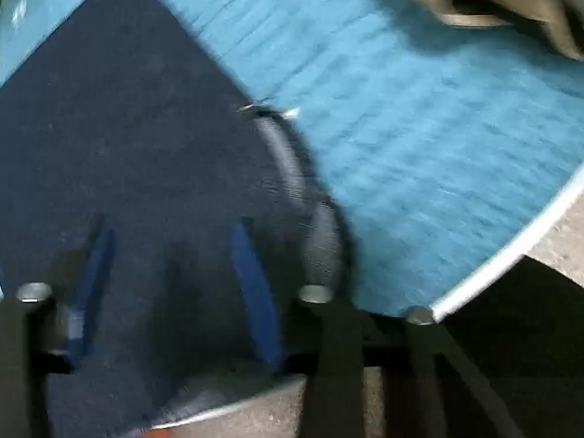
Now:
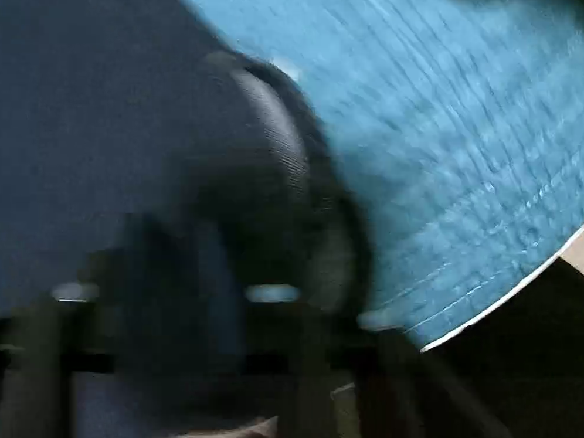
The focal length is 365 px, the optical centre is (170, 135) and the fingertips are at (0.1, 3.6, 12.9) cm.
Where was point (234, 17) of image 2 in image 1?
[256, 72]
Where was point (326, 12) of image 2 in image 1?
[323, 67]
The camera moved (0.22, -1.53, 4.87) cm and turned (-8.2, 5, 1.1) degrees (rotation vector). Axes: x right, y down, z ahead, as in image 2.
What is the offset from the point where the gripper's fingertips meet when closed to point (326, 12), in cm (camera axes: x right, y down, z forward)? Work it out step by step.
Match in image 1: (323, 67)
Lens distortion: too large to triangulate
Estimated depth ≈ 11.2 cm
Right of the camera ≈ 5.4 cm
Down from the camera ≈ -4.2 cm
From the fingertips = (right, down, depth) - fingertips = (5.4, -4.2, 11.2) - (0.1, 3.6, 12.9) = (5.3, -7.8, -1.7) cm
If I closed now, would that point be between the fingertips? no
